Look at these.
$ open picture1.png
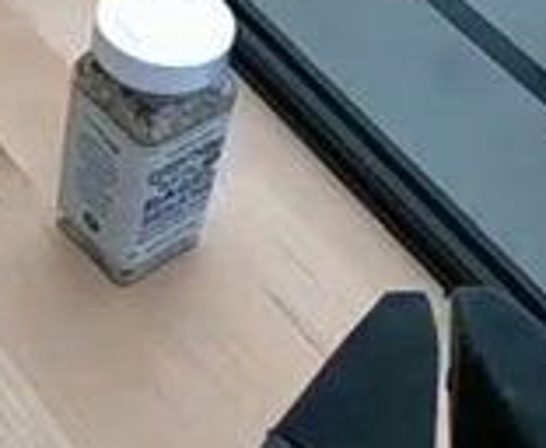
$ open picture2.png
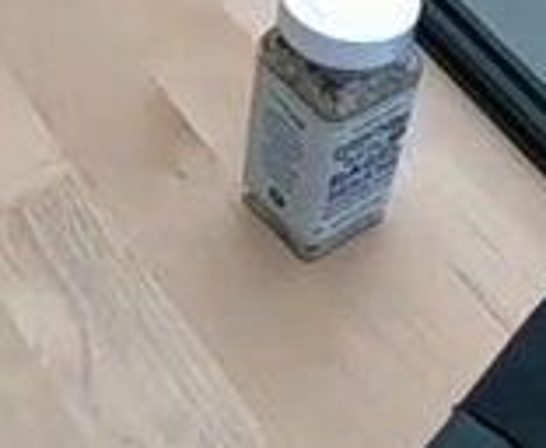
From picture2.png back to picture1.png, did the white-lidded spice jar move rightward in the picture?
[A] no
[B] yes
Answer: A
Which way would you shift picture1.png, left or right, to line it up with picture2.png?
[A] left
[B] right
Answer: B
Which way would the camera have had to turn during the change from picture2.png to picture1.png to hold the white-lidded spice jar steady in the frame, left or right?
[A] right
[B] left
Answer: B
